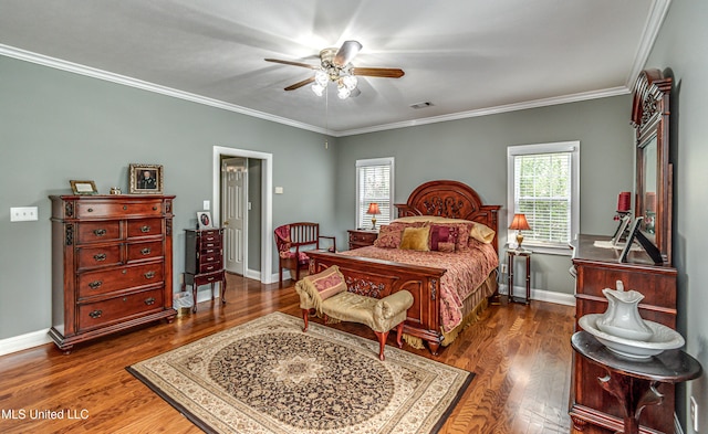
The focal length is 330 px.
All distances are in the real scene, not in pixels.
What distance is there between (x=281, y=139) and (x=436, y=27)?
11.6 ft

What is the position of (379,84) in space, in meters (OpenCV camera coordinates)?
(0.31, -1.56, 3.88)

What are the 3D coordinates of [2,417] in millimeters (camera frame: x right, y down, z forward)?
(-2256, 1293, 2125)

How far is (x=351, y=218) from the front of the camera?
257 inches

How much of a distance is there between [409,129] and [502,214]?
210cm

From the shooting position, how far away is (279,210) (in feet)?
18.4

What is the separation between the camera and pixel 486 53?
120 inches

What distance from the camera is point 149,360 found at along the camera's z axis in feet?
9.35

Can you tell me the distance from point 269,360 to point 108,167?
2.78 meters

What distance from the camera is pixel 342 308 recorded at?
3.01 m

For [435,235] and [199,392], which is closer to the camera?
[199,392]

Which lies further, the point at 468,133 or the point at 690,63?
the point at 468,133

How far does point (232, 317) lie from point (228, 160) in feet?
11.1

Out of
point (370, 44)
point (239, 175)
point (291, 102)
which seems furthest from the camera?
point (239, 175)

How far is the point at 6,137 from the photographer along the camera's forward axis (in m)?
3.01

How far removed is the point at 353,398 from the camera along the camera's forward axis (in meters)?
2.31

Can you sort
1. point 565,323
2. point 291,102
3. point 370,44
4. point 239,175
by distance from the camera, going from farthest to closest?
point 239,175 → point 291,102 → point 565,323 → point 370,44

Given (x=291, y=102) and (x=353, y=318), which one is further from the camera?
(x=291, y=102)

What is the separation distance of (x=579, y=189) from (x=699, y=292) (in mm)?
2975

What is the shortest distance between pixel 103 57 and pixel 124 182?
4.26 feet

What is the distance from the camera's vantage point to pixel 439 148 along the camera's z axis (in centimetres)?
540

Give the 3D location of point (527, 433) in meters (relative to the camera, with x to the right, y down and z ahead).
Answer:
(1.05, 1.31, 2.00)

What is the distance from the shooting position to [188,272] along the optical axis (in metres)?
4.27
